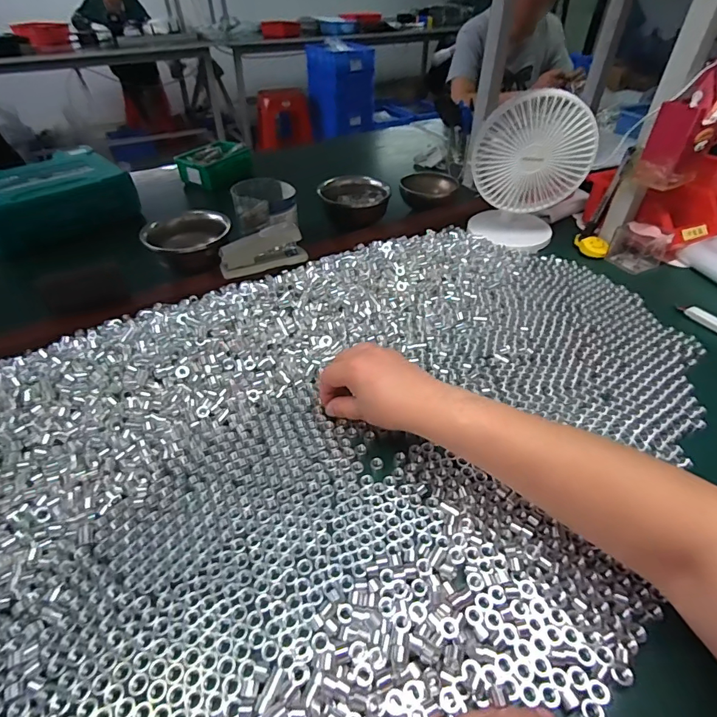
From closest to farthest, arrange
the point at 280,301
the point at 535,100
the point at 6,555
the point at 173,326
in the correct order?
the point at 6,555 → the point at 173,326 → the point at 280,301 → the point at 535,100

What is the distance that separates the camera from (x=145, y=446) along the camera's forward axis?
41.1 cm

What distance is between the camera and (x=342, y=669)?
280mm

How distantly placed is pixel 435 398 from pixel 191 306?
306mm

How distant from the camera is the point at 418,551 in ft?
1.11

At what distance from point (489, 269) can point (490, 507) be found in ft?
1.26

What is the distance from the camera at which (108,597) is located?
0.32 m

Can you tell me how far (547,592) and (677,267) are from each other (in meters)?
0.58

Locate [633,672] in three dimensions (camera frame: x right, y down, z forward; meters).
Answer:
(0.174, 0.199, 0.279)

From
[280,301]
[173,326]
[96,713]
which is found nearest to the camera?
[96,713]

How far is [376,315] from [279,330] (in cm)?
12.4

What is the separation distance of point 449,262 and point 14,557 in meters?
0.59

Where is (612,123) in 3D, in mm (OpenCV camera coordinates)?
(693, -643, 1190)

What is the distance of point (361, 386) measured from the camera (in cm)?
38.3

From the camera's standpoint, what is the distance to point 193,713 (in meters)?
0.27

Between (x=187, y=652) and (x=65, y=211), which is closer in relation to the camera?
(x=187, y=652)

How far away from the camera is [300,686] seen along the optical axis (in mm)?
275

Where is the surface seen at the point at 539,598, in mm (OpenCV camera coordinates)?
(129, 171, 312)

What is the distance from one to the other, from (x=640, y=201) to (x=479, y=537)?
0.58 m

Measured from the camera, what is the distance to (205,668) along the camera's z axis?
0.29 meters

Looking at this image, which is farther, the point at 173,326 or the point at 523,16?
the point at 523,16

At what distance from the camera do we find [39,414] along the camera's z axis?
402 millimetres

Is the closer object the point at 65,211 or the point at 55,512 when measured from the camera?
the point at 55,512
